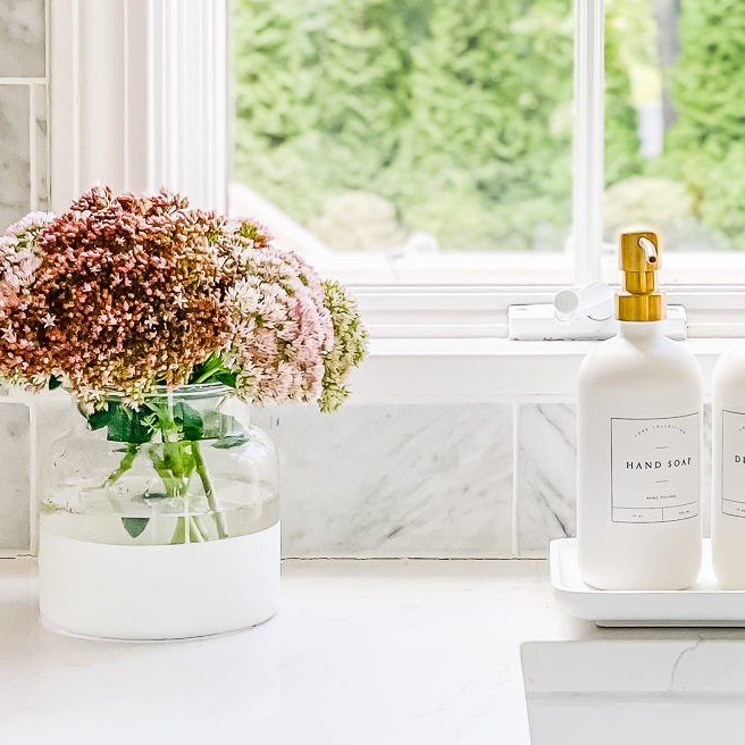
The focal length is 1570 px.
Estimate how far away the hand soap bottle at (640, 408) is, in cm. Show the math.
Edges: (640, 225), (640, 588)
True size ≈ 24.9 cm
Size in pixels = 588 − 225 = 363 px
Depth = focal length × true size / size in pixels = 1570 × 24.9 / 363 = 107.7 cm
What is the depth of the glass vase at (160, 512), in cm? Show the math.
Edges: (160, 390), (160, 639)
True size ≈ 17.1 cm
Size in pixels = 639 − 390 = 249 px
Depth = focal length × true size / size in pixels = 1570 × 17.1 / 249 = 107.8 cm
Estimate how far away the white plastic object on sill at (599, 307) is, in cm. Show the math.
Edges: (507, 312), (685, 312)
True size ≈ 14.7 cm
Size in pixels = 685 − 507 = 178 px
Depth = focal length × true size / size in pixels = 1570 × 14.7 / 178 = 129.7 cm
